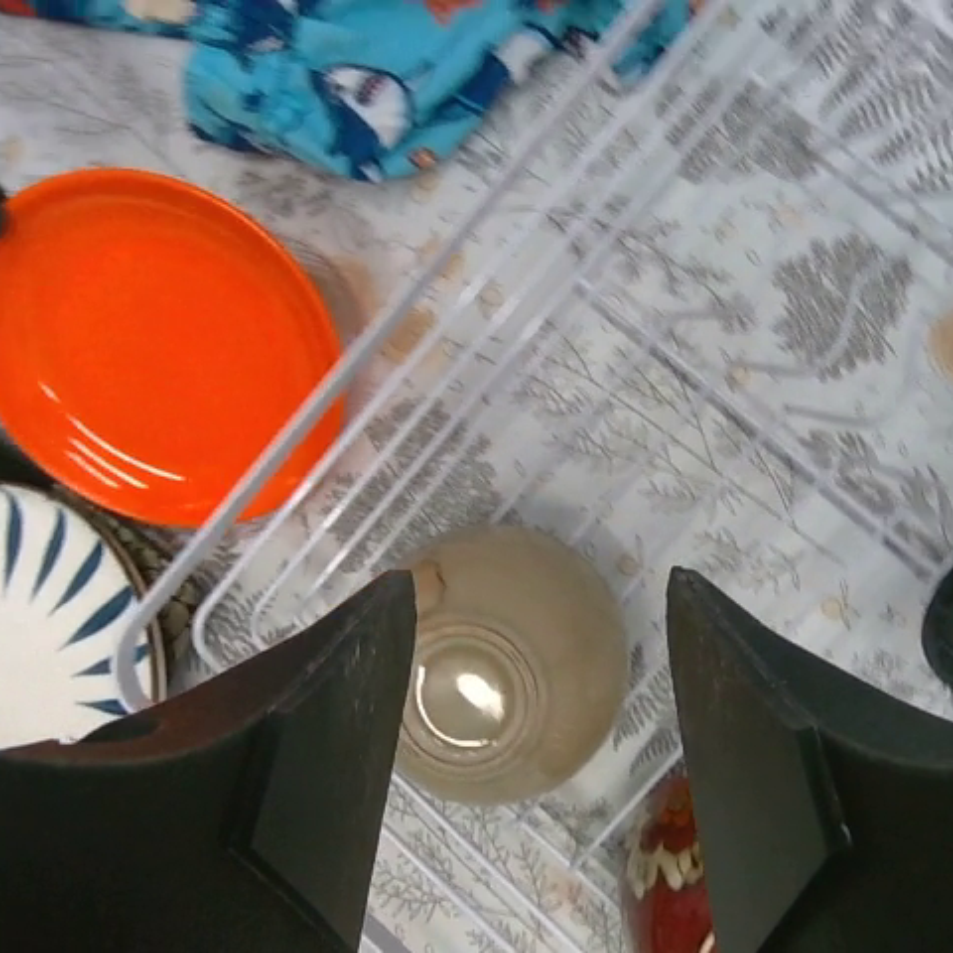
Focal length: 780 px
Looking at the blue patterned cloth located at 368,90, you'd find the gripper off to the right in this shot.
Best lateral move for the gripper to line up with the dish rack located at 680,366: right.
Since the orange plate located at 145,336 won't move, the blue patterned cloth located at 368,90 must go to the left in the image to meet it.
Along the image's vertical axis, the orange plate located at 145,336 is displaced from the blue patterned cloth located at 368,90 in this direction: down.
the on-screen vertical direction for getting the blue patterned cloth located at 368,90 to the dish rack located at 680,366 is down
